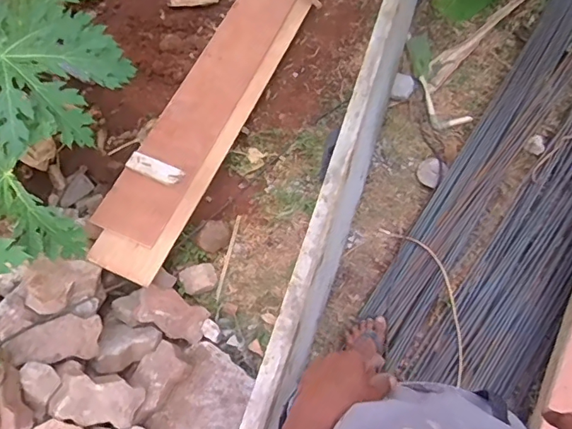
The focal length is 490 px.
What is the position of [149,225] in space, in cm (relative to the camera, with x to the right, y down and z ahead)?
(-38.5, 3.1, 137.6)

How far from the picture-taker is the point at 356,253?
1457 millimetres

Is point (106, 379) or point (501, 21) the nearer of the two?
point (106, 379)

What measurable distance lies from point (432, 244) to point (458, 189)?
0.628ft

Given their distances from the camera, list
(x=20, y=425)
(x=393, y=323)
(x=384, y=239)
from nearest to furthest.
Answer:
(x=20, y=425), (x=393, y=323), (x=384, y=239)

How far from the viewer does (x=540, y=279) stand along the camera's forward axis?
1.36 m

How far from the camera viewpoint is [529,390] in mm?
1268

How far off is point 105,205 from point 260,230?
0.46 metres

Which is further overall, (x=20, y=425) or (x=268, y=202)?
(x=268, y=202)

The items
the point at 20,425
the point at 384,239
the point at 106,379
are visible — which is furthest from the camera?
the point at 384,239

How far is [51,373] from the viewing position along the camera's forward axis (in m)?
1.13

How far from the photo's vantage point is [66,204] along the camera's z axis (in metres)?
1.50

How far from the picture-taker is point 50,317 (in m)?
1.20

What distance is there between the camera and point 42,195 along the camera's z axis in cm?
150.0

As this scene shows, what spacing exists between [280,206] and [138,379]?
2.104 ft

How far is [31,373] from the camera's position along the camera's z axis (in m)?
1.10

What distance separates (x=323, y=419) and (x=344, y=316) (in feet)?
3.15

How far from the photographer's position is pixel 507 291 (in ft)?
4.46

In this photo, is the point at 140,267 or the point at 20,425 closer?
the point at 20,425

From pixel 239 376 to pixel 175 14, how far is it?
52.67 inches

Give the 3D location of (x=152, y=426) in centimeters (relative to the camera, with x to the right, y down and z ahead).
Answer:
(-34.7, 55.1, 126.9)

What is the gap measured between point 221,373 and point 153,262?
35.5 cm

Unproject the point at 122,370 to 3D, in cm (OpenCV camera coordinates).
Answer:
(-43.3, 41.4, 129.8)
